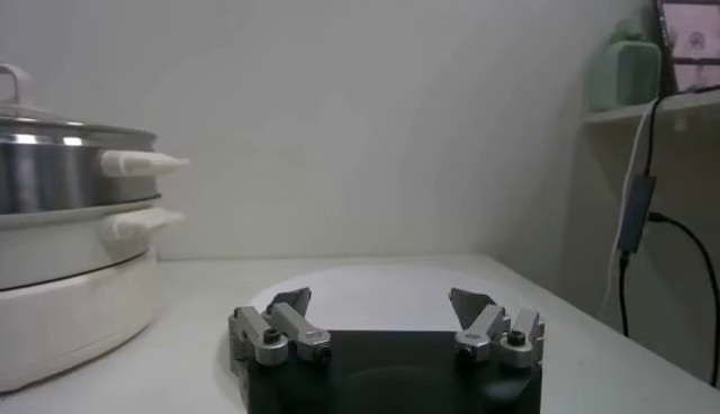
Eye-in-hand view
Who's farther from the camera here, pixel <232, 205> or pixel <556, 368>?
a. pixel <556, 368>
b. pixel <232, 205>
b
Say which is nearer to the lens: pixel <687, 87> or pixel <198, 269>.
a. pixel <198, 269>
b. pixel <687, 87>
a
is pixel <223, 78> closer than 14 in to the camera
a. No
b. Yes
a
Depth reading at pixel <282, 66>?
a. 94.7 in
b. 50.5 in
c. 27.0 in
c
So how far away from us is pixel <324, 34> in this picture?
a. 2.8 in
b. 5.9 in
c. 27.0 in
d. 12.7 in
c
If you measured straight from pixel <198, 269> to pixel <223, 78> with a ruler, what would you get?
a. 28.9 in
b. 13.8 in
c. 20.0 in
b
